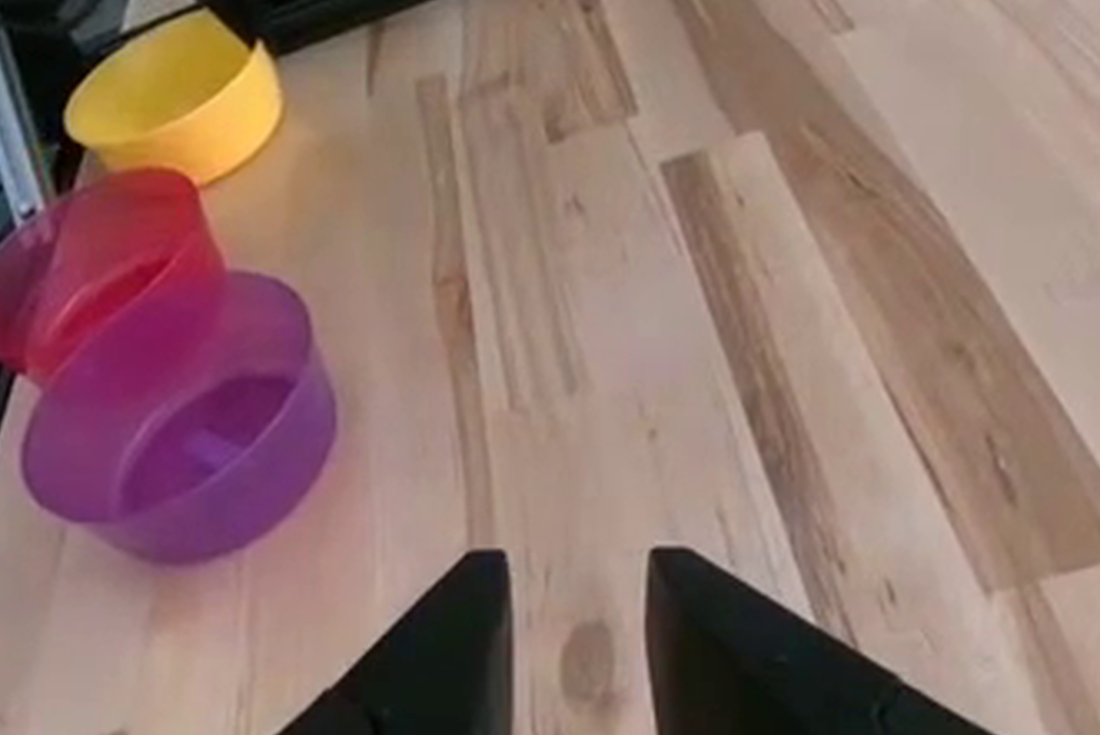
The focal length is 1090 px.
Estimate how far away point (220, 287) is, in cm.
44.2
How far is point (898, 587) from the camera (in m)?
0.303
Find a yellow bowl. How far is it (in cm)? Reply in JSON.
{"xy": [177, 104], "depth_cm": 59.3}
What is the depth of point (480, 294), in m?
0.448
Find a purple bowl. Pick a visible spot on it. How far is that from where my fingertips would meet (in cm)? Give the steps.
Where the fingertips would meet: pixel (593, 592), depth: about 10.9 cm
Purple bowl: pixel (184, 417), depth: about 45.4 cm
Ahead = object depth - fingertip depth = 45.4 - 10.9 = 34.5 cm
Right of the fingertips: about -13.8 cm
Down from the fingertips: about -1.4 cm
Total distance = sqrt(ahead^2 + right^2 + down^2) = sqrt(34.5^2 + (-13.8)^2 + (-1.4)^2) = 37.2 cm
